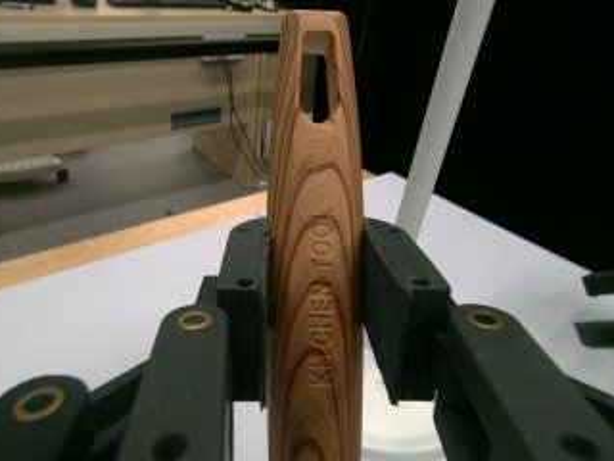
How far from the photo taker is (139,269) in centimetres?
45.2

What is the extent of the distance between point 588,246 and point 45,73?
166.0 centimetres

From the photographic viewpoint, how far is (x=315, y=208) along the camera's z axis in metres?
0.095

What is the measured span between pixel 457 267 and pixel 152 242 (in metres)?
0.385

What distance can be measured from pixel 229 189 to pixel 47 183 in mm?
847

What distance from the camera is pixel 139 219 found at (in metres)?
1.687

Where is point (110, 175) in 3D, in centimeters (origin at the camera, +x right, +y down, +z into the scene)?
(-96.4, -26.8, 196.0)

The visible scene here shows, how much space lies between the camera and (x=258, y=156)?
193.7cm

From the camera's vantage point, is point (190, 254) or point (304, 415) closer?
point (304, 415)

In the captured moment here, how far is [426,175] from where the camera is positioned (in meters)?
0.297

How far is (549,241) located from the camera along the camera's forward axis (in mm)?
1257

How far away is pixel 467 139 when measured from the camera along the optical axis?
1.352 meters

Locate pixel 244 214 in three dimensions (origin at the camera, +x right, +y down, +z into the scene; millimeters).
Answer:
(-93, -24, 611)

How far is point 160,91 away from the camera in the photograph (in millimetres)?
1491

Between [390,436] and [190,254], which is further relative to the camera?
[190,254]

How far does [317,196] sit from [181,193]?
1912 mm

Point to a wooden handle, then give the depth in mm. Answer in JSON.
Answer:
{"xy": [315, 252], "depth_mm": 94}

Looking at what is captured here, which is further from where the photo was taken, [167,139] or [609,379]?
[167,139]
